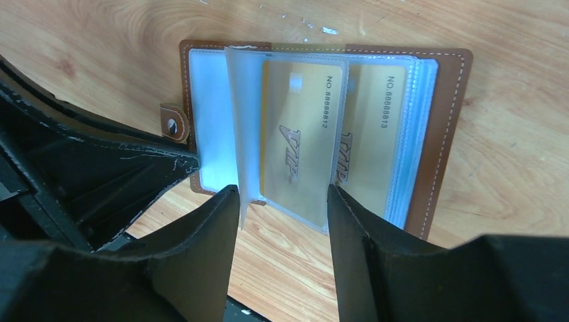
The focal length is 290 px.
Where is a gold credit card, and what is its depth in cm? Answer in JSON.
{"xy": [301, 84], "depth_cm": 15.2}
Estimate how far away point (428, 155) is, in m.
0.158
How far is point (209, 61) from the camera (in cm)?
16.9
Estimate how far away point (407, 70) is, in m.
0.141
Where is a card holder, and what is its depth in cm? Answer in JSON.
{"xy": [441, 65], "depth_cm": 14.3}
